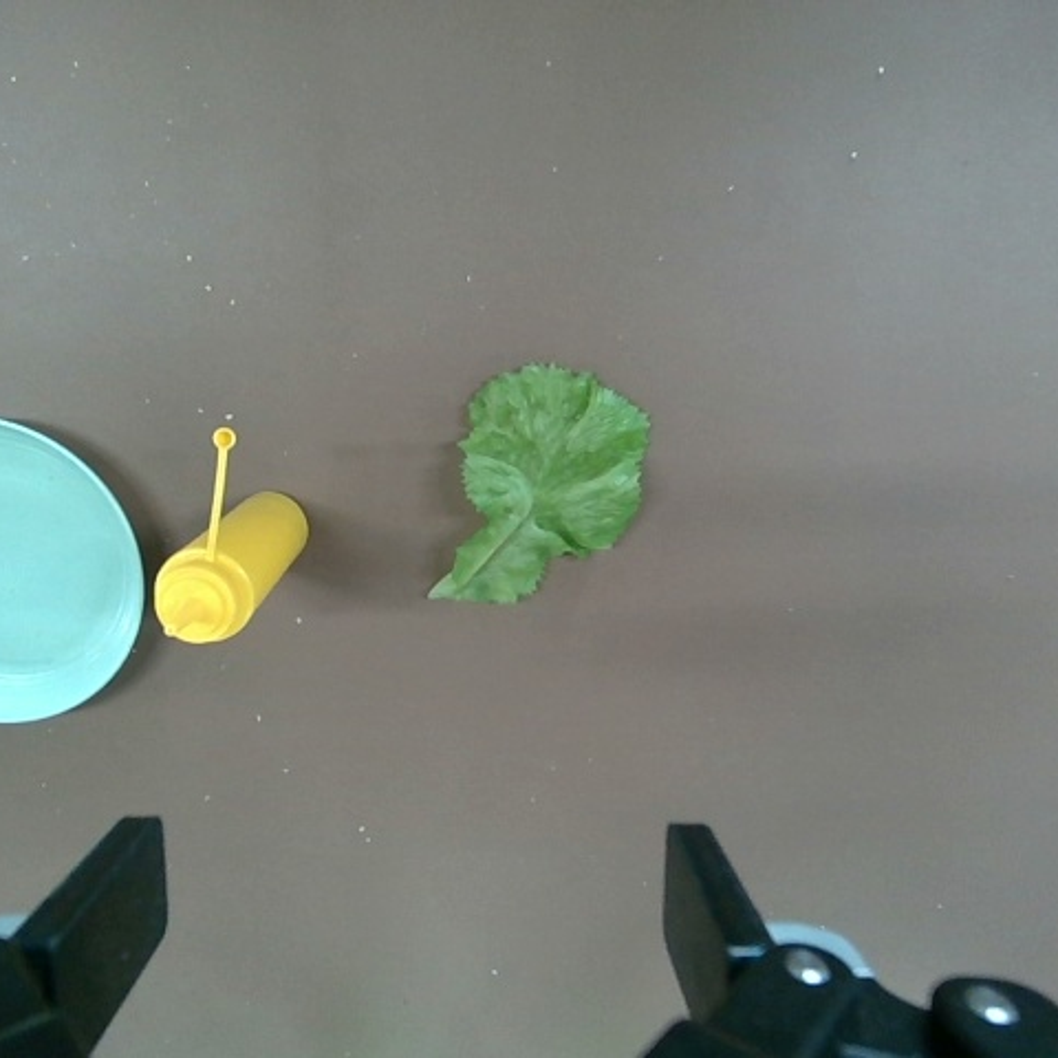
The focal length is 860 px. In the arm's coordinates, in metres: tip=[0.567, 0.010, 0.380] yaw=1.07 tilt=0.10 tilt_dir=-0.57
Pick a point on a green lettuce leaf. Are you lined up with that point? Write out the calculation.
Green lettuce leaf: pixel (554, 446)
Where the gripper would land: (460, 499)
Error right in the image ≈ 0.058 m
Error up in the image ≈ 0.034 m
Image right, in the arm's axes = (cos(yaw), sin(yaw)) = (cos(1.07), sin(1.07)) = (0.480, 0.877)
Image up, in the arm's axes = (-sin(yaw), cos(yaw)) = (-0.877, 0.480)
Move = error right · image right + error up · image up = 0.058 · (0.480, 0.877) + 0.034 · (-0.877, 0.480) = (-0.002, 0.067) m
New position = tip + move = (0.567, 0.010) + (-0.002, 0.067) = (0.565, 0.077) m
Distance to move = √((-0.002)² + 0.067²) = 0.067 m
Lined up (within 0.02 m)? 0.067 ≥ 0.02, so no
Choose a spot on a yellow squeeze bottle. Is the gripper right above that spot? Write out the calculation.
Yellow squeeze bottle: pixel (212, 585)
Where the gripper would land: (460, 499)
Error right in the image ≈ -0.112 m
Error up in the image ≈ -0.014 m
Image right, in the arm's axes = (cos(yaw), sin(yaw)) = (cos(1.07), sin(1.07)) = (0.480, 0.877)
Image up, in the arm's axes = (-sin(yaw), cos(yaw)) = (-0.877, 0.480)
Move = error right · image right + error up · image up = -0.112 · (0.480, 0.877) + (-0.014) · (-0.877, 0.480) = (-0.041, -0.105) m
New position = tip + move = (0.567, 0.010) + (-0.041, -0.105) = (0.526, -0.095) m
Distance to move = √((-0.041)² + (-0.105)²) = 0.113 m
Lined up (within 0.02 m)? 0.113 ≥ 0.02, so no
